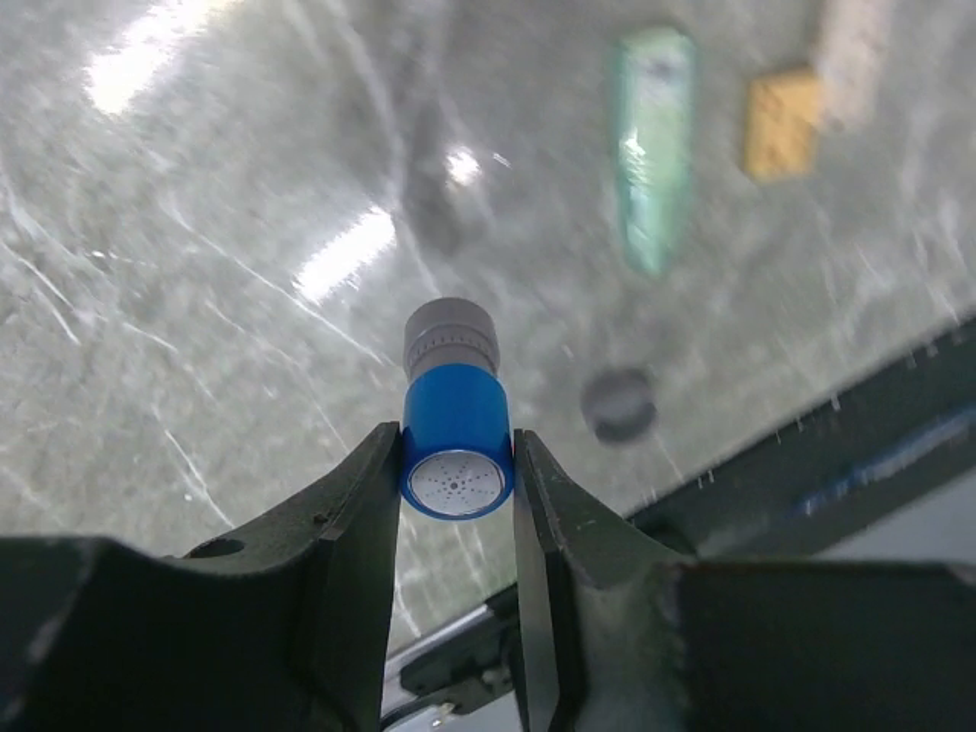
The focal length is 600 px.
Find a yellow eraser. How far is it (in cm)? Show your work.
Position in the image: (784, 99)
Edge pixels: (780, 177), (787, 74)
Apparent span = √((787 − 780)² + (177 − 74)²) = 103 px
Actual span ≈ 3.5 cm
Distance from the camera = focal length × actual span ÷ apparent span = 600 × 3.5 ÷ 103 = 20.4 cm
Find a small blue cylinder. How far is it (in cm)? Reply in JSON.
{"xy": [459, 473], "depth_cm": 13.9}
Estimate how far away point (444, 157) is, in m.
0.208
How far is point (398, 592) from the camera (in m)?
0.340
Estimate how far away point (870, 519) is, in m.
0.366
